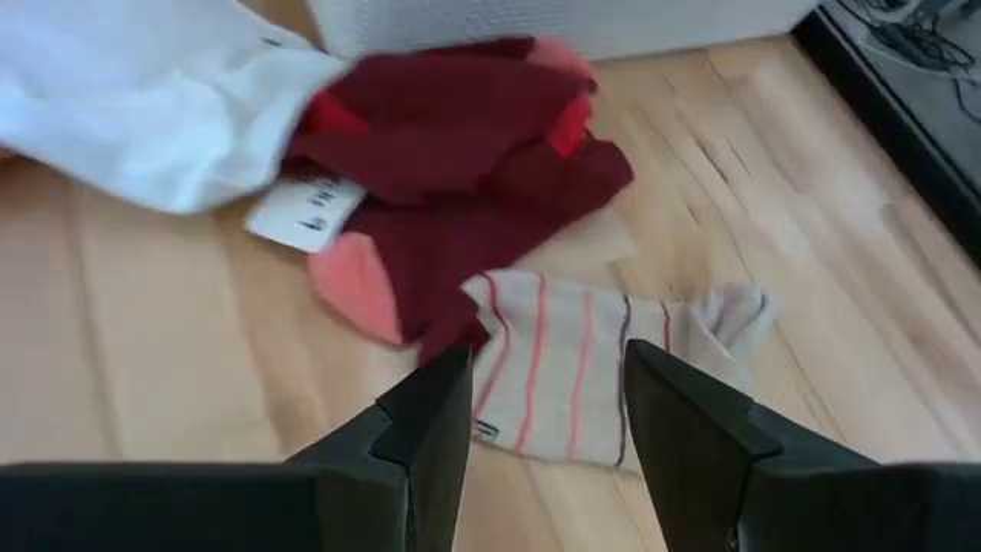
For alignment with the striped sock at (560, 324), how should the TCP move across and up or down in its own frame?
In the gripper's frame, pointing the fingers straight at the striped sock at (560, 324) calls for a shift of 0.6 in to the right and 1.2 in down.

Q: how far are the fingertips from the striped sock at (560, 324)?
3.6 in in a straight line.

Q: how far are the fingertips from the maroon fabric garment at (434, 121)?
5.2 in in a straight line.

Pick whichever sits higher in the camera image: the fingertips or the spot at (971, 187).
The spot at (971, 187) is higher in the camera image.

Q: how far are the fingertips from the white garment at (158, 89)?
7.3 in in a straight line.

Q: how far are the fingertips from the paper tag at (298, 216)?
5.1 in in a straight line.

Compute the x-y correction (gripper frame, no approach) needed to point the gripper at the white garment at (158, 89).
Shift 5.6 in to the left and 2.3 in up.

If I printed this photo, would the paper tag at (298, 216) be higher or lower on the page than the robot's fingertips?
The paper tag at (298, 216) is higher in the photo.

